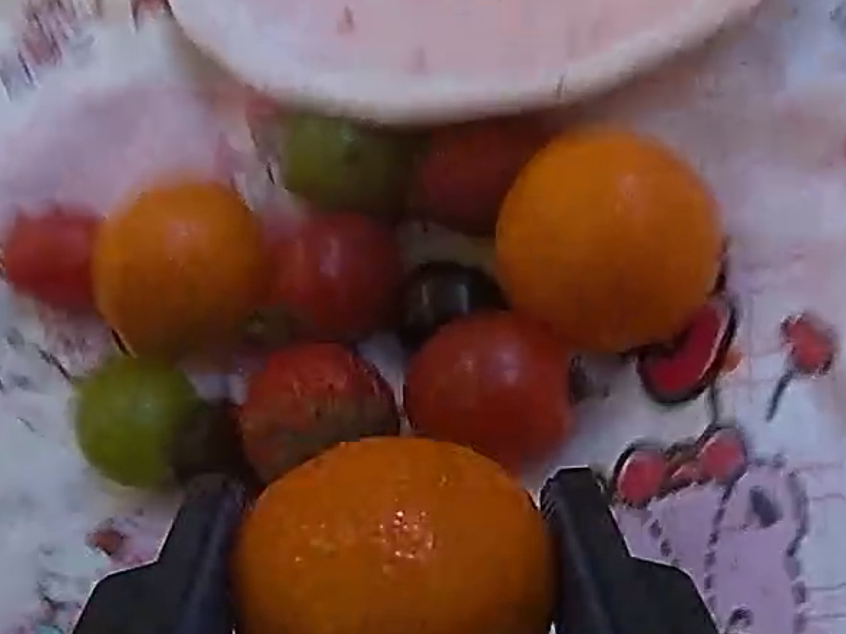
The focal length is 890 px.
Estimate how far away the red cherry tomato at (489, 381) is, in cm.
17.3
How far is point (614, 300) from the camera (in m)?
0.159
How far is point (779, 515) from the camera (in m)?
0.145
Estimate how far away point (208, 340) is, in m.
0.198
